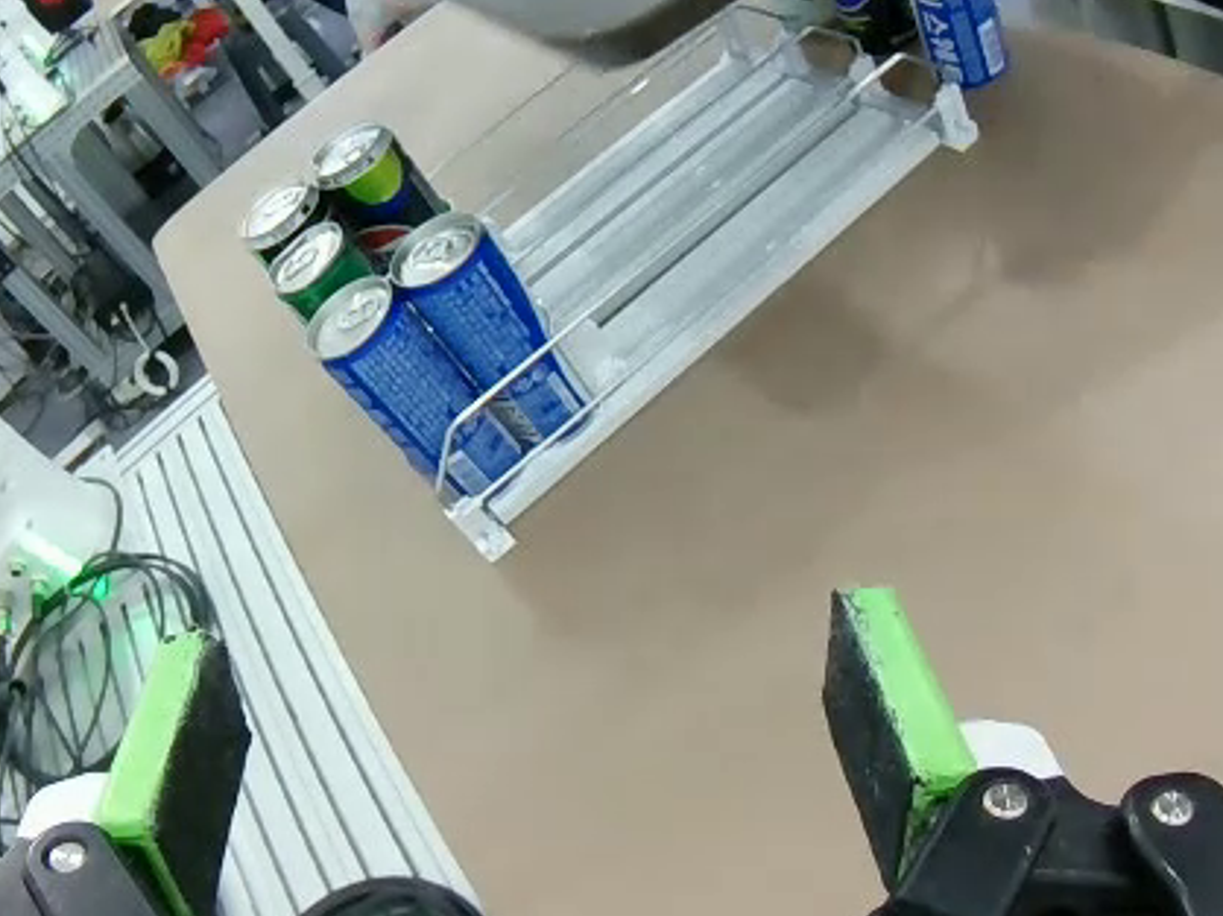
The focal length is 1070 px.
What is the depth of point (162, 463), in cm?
103.7
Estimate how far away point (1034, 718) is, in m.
0.371
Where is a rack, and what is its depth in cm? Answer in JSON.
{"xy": [700, 185], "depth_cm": 67.8}
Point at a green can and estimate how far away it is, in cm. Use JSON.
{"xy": [323, 258], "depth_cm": 55.6}
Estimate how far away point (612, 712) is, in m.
0.462
